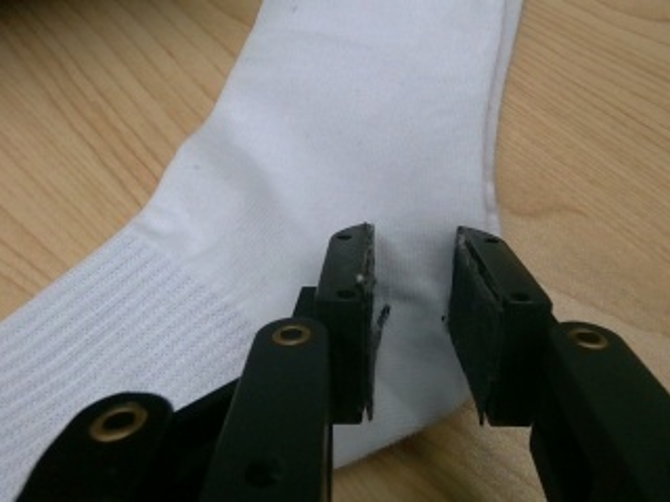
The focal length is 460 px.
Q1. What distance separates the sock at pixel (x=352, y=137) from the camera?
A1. The camera is 13.3 cm from the sock at pixel (x=352, y=137).

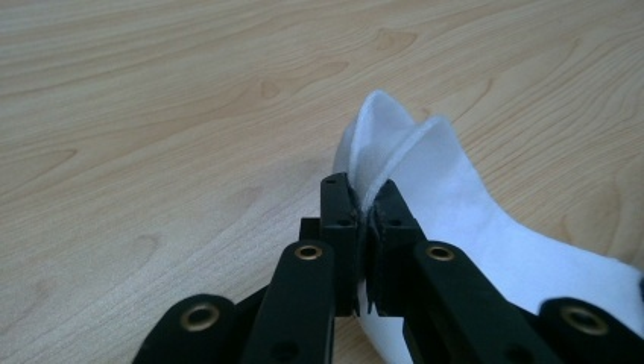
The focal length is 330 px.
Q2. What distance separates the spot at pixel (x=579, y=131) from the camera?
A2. The camera is 21.4 cm from the spot at pixel (x=579, y=131).

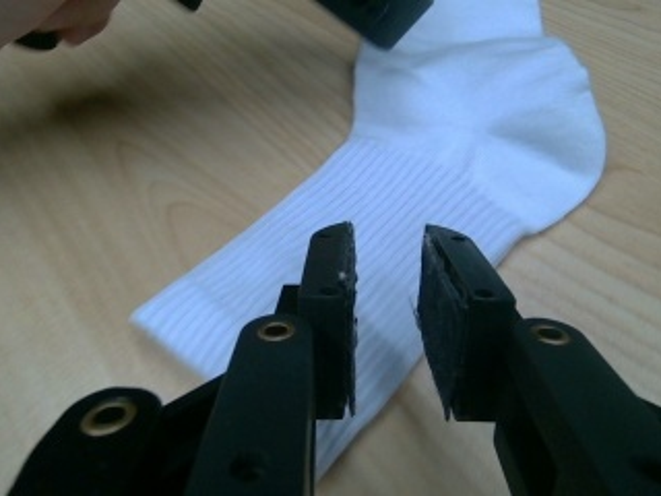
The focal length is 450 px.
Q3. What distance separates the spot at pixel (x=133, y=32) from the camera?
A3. The camera is 23.8 cm from the spot at pixel (x=133, y=32).

